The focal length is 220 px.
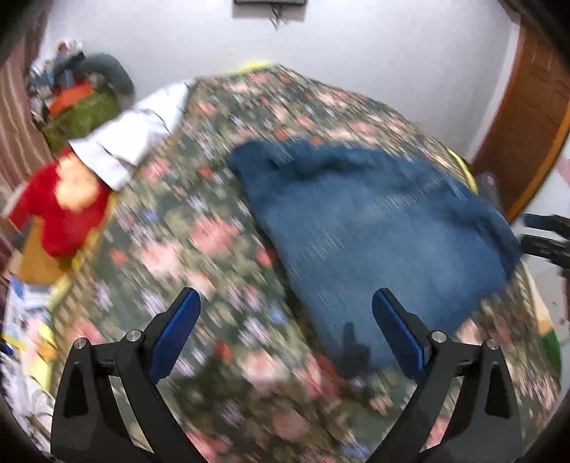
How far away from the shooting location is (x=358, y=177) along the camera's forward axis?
0.234 m

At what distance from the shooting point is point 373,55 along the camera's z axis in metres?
1.016

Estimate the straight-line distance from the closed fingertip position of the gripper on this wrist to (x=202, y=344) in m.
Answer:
0.131

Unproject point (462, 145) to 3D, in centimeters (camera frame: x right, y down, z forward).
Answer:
(181.8, -87.1, 158.0)

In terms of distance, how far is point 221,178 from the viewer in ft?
1.107

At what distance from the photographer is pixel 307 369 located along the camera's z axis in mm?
194

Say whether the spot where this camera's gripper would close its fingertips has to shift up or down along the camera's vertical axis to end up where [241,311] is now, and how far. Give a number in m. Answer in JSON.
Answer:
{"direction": "down", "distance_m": 0.057}

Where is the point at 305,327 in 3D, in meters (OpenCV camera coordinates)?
(0.022, 0.109, 0.228)

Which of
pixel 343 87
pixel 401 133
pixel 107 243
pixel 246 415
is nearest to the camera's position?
pixel 246 415

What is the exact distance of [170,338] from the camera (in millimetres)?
72

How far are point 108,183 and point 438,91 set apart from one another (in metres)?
2.062

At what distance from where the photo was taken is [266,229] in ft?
0.835

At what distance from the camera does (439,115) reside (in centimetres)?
135.3

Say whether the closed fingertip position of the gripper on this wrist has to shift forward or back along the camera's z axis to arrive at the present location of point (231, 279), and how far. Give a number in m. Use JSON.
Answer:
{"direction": "forward", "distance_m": 0.124}

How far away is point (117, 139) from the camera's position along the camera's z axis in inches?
14.10

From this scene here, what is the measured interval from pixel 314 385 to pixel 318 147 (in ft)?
0.872

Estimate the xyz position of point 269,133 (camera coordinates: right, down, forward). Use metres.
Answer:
(-0.034, -0.205, 0.435)

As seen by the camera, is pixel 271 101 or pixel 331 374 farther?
pixel 271 101

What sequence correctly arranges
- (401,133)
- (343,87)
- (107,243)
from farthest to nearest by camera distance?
(343,87), (401,133), (107,243)

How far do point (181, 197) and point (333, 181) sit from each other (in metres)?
0.217

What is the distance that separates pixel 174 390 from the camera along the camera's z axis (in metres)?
0.147

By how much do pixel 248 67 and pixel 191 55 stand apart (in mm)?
386

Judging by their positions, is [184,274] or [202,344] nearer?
[202,344]

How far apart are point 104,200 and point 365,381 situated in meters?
0.497

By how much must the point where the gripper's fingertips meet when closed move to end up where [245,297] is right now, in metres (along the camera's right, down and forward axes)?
(-0.046, 0.044, 0.113)

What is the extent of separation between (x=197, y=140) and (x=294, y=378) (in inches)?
16.84

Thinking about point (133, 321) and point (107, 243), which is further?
point (107, 243)
